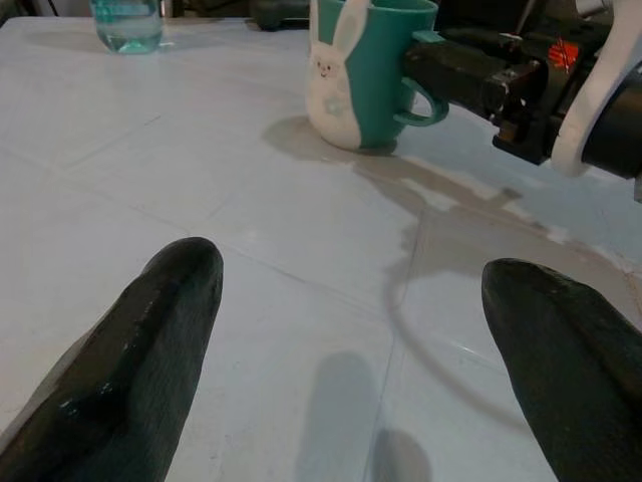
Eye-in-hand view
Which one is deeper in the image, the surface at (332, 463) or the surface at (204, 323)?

The surface at (332, 463)

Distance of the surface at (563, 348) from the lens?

7.1 centimetres

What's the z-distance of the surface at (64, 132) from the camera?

28.6 centimetres

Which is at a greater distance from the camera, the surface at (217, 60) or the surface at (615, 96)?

The surface at (217, 60)

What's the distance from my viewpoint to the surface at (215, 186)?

24.4 centimetres

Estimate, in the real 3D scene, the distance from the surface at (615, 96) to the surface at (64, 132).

32.5 centimetres

